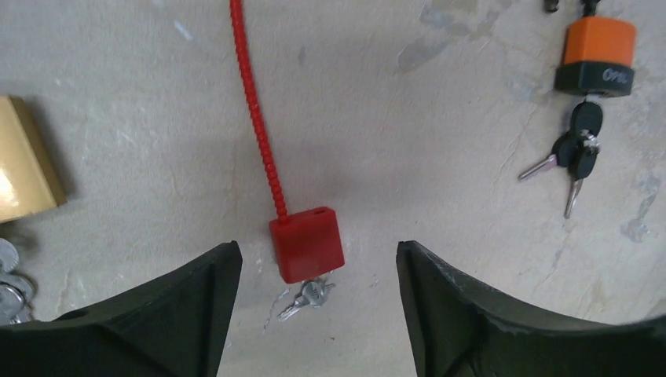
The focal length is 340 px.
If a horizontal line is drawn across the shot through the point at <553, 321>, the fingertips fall above it.
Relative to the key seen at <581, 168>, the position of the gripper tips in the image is lower.
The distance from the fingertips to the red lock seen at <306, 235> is 20 mm.
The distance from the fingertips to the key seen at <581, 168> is 195 mm.
